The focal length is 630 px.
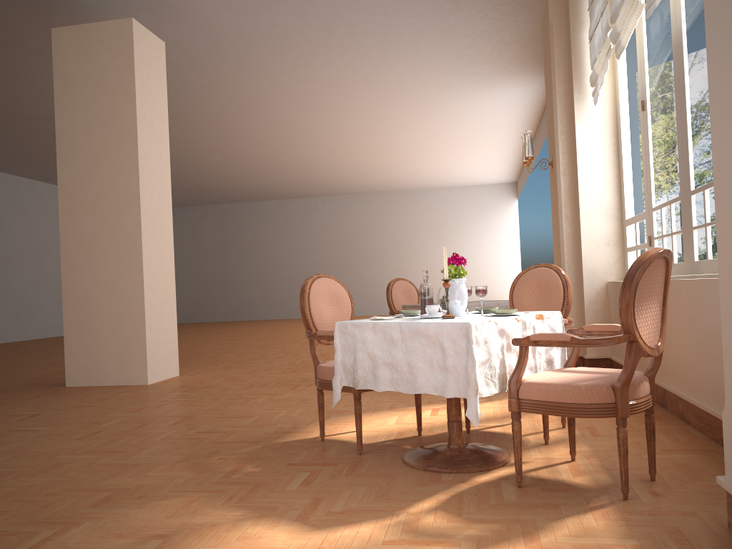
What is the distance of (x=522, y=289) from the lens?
12.3 feet

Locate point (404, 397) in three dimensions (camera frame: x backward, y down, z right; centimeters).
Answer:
(-481, 87, 29)

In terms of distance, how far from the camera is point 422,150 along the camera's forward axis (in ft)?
48.1

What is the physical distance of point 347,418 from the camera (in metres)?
4.10

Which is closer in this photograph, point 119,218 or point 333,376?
point 333,376

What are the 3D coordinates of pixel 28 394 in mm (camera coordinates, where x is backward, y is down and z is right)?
(-5884, 1046, -3129)

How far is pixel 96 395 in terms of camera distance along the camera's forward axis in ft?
18.5

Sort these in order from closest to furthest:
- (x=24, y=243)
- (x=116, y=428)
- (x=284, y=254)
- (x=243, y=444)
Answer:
(x=243, y=444), (x=116, y=428), (x=24, y=243), (x=284, y=254)

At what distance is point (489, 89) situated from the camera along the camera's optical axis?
407 inches

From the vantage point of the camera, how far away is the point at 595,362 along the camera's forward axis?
5.52 metres

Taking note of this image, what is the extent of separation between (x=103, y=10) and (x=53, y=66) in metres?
0.98

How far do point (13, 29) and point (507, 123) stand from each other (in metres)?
8.66

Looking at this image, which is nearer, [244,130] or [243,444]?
[243,444]

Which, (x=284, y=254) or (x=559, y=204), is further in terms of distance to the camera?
(x=284, y=254)

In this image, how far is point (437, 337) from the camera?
2601 mm

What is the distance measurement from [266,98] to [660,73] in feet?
23.5

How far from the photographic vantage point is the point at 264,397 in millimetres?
5119

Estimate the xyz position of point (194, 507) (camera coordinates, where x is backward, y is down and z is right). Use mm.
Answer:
(-2495, 886, -674)

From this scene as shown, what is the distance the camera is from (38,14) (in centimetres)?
693

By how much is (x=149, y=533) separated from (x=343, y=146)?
12.3 m

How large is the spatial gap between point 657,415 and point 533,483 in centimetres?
156

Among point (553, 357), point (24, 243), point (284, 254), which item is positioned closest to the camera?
point (553, 357)

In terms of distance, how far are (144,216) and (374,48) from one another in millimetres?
3951
